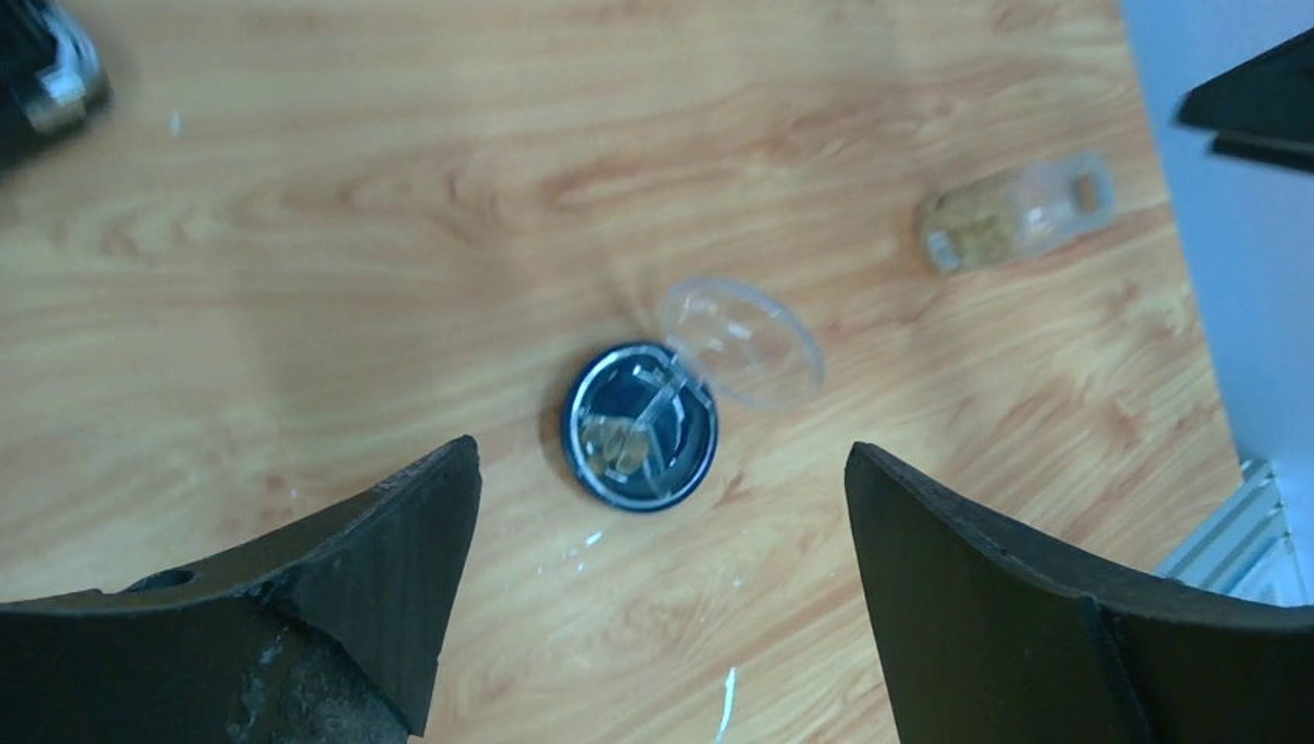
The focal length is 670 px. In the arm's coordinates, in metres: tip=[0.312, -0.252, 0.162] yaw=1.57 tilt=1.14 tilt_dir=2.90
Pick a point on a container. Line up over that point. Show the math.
Container: pixel (1015, 216)
Going straight down, the gripper lands at: (501, 477)
Gap right in the image: about 0.254 m
Gap up in the image: about 0.146 m
Image right, in the arm's axes = (cos(yaw), sin(yaw)) = (cos(1.57), sin(1.57)) = (0.001, 1.000)
Image up, in the arm's axes = (-sin(yaw), cos(yaw)) = (-1.000, 0.001)
Move = gap right * image right + gap up * image up = 0.254 * (0.001, 1.000) + 0.146 * (-1.000, 0.001) = (-0.146, 0.254) m
New position = tip + move = (0.312, -0.252) + (-0.146, 0.254) = (0.166, 0.002) m
Length of the move = sqrt((-0.146)^2 + 0.254^2) = 0.293 m
Already lined up (within 0.02 m)? 0.293 >= 0.02, so no
